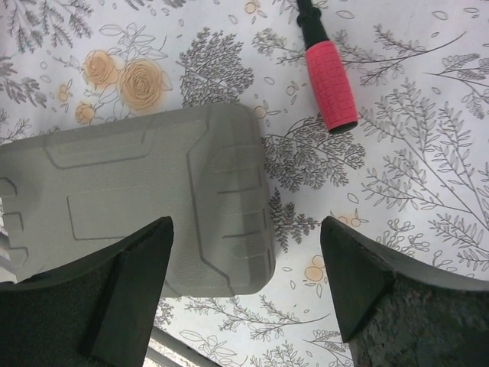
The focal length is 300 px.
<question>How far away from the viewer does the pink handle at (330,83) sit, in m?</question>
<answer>0.179 m.</answer>
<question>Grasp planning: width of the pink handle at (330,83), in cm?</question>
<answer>2.1 cm.</answer>
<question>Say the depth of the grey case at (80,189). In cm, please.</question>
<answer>19.9 cm.</answer>
